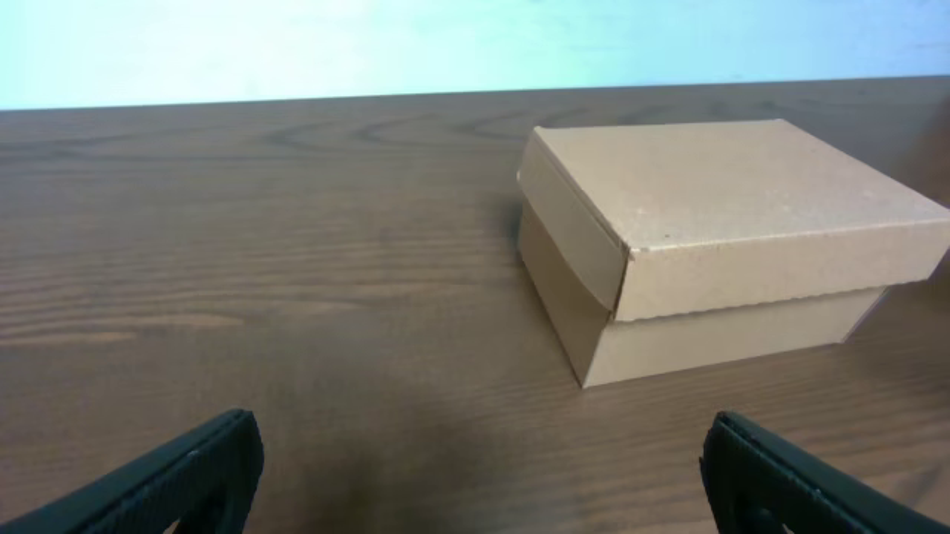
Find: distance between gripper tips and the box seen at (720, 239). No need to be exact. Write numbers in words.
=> seventeen centimetres
